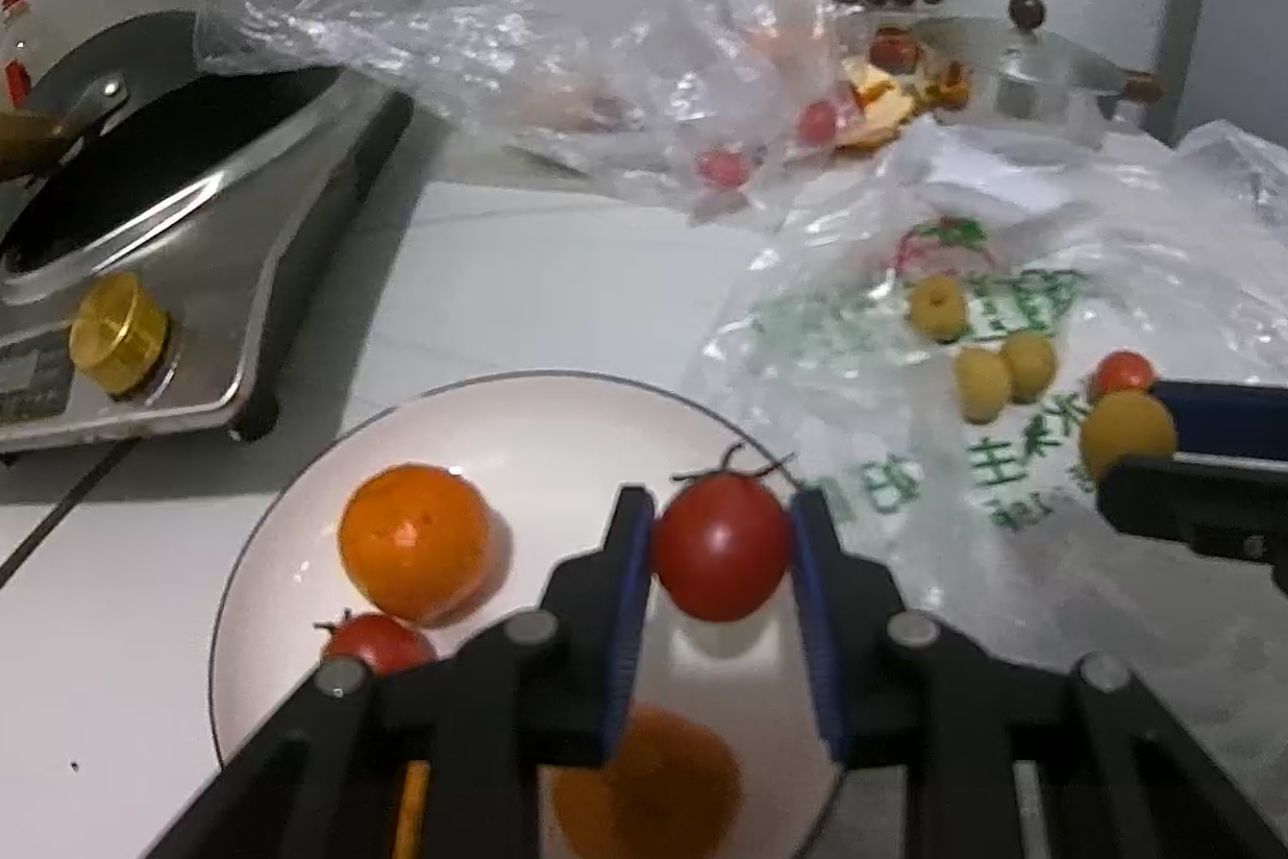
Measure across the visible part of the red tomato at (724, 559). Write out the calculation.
Real size ≈ 2.8 cm
Edge pixels: (703, 472), (740, 620)
Size in the image = √((740 - 703)² + (620 - 472)²) = 153 px
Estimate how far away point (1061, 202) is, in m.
0.25
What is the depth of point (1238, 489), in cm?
8.9
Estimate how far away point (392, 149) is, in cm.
41.5
